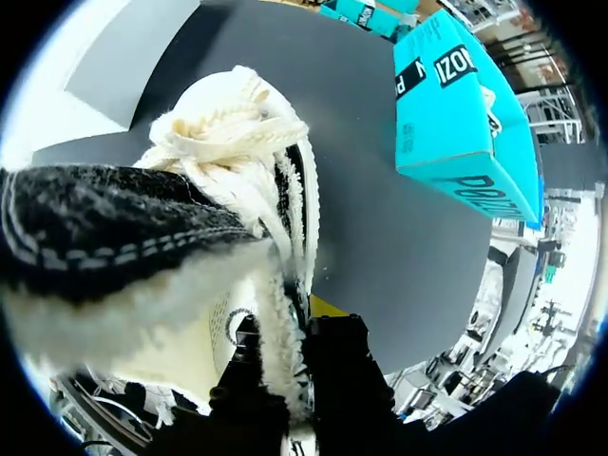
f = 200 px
How far back from the lens is the spot at pixel 395,114? (Unit: centimetres) Reply in plain English.

25.9cm, roughly.

From where this photo was taken, how far away is the spot at pixel 322,62? (Unit: centimetres) Reply in plain English.

I'd say 22.4cm.

If I'm looking through this camera, how far away is the spot at pixel 333,76? (Unit: centimetres) Reply in plain English.

That's 23.0cm.

12cm — is the spot at pixel 156,114 closer than that to the camera?

Nope.

How far is the spot at pixel 358,220 from me, looking through this camera? (Unit: centimetres) Reply in plain English.

Depth: 25.6cm.

How far is the spot at pixel 333,76 from the spot at pixel 156,114? (Unit: centimetres) Reply in plain English.

About 25.2cm apart.

What distance separates the spot at pixel 403,136 from the camera? (Unit: centimetres) Reply in plain English.

Estimated at 24.5cm.

Depth of the spot at pixel 333,120 from the viewer? (Unit: centimetres) Reply in plain English.

About 23.7cm from the camera.

